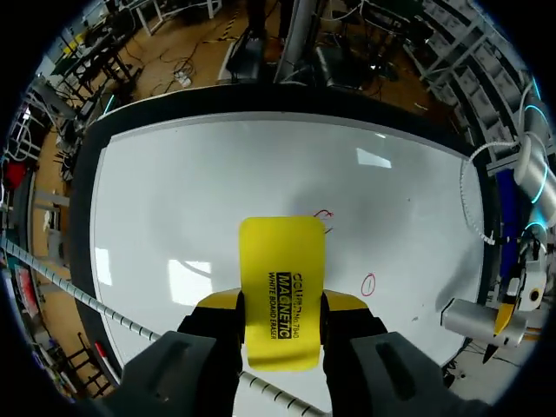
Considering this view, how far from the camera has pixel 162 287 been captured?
0.19m

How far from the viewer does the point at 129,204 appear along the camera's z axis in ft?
0.65

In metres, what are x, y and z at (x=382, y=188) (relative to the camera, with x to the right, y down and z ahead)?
(0.144, -0.036, 0.234)

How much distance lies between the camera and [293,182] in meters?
0.22

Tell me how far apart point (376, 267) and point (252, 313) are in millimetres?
198

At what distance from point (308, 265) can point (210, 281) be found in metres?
0.16

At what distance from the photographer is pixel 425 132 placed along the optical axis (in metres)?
0.26

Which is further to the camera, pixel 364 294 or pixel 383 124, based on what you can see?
pixel 383 124

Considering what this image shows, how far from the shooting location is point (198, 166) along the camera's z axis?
8.41 inches

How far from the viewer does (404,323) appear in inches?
8.46

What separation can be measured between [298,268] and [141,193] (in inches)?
9.50

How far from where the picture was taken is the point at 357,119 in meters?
0.24

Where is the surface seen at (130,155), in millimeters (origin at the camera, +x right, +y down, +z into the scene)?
(-239, -90, 204)

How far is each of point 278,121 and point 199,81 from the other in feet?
4.65

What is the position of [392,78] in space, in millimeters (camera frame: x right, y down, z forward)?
(1141, -1396, 1260)

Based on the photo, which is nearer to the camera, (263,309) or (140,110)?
(263,309)

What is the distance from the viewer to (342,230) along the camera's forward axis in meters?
0.22

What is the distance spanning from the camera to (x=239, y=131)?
0.22m

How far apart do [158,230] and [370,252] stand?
0.28 m

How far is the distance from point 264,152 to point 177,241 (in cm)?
15.8

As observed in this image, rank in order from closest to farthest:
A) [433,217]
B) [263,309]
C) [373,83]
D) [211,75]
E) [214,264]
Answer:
[263,309], [214,264], [433,217], [211,75], [373,83]

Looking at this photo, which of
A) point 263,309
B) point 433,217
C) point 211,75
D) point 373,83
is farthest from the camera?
point 373,83
